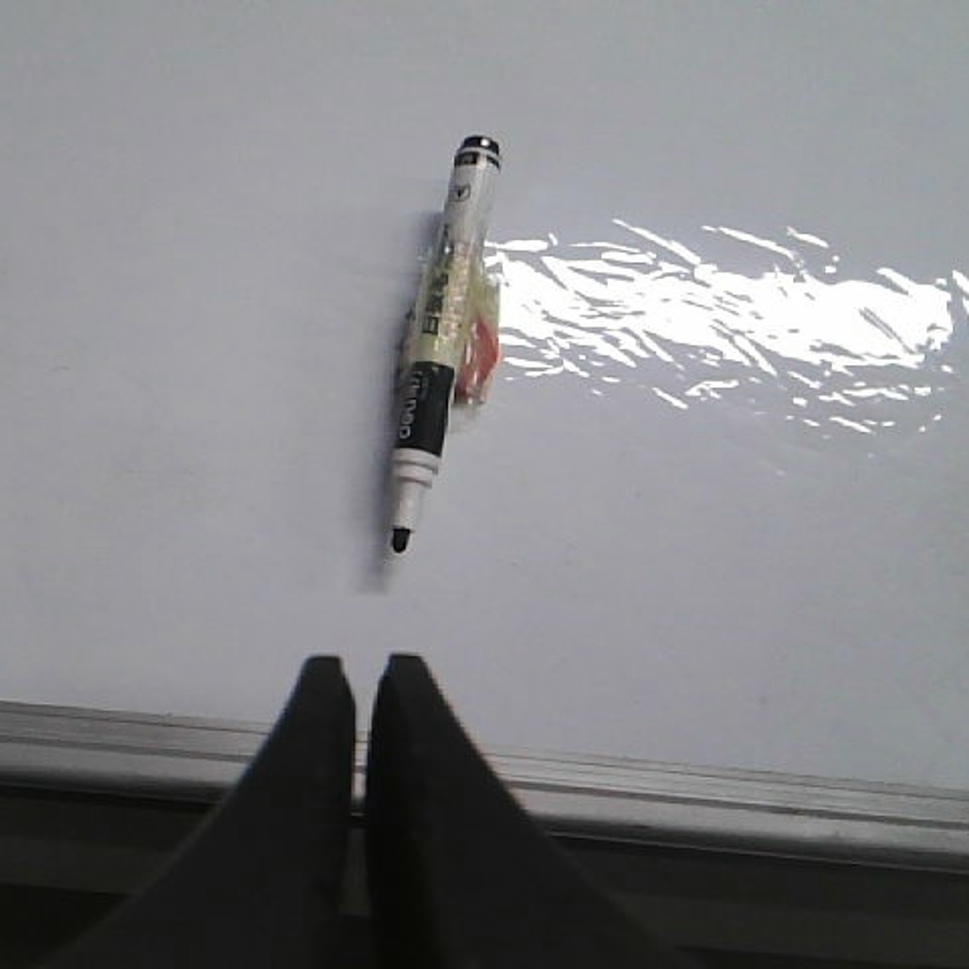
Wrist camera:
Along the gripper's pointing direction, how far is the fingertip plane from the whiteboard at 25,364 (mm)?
Ignoring sideways offset, the whiteboard at 25,364 is ahead of the fingertips along the approach axis by 209 millimetres.
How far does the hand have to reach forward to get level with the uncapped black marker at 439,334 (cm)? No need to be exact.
To be level with the uncapped black marker at 439,334, the gripper must still advance 20 centimetres.
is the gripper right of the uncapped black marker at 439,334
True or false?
false
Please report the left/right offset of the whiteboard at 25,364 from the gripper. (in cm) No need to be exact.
The side offset from the fingertips to the whiteboard at 25,364 works out to 11 centimetres left.
